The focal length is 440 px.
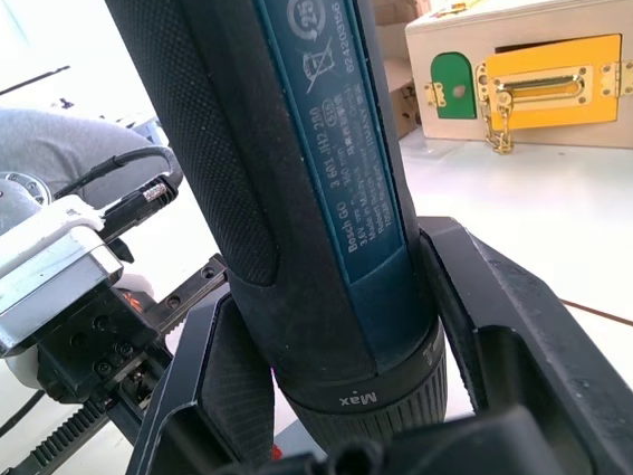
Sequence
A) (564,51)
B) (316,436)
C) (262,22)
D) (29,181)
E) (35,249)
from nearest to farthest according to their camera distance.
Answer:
(262,22)
(316,436)
(35,249)
(29,181)
(564,51)

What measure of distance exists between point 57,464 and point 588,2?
0.440m

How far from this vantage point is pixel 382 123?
6.2 centimetres

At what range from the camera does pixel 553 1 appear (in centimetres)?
35.2

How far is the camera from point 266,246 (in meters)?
0.063

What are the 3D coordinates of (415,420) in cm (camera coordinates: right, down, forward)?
(1.9, 3.5, 8.3)

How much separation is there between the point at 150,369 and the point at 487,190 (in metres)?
0.312

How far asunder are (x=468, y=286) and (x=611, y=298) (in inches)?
9.74

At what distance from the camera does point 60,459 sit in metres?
0.163

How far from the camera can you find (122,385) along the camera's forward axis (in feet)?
0.507

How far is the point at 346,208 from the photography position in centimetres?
6.2

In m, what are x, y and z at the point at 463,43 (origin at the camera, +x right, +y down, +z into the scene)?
(0.141, -0.186, 0.421)

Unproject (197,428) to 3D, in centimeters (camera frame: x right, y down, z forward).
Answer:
(-1.7, 2.7, 6.1)

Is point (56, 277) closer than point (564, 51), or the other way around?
point (56, 277)

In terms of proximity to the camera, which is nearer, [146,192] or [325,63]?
[325,63]

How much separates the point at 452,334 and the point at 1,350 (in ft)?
0.415

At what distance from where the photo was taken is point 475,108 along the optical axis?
0.440 meters

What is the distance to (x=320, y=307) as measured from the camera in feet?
0.220

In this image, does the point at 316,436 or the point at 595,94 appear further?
the point at 595,94

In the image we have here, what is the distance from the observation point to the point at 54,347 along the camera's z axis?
0.142 meters

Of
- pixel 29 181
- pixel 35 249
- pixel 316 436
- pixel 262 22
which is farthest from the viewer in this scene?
pixel 29 181

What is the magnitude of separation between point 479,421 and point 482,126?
1.459 ft

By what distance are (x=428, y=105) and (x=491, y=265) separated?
0.449 metres
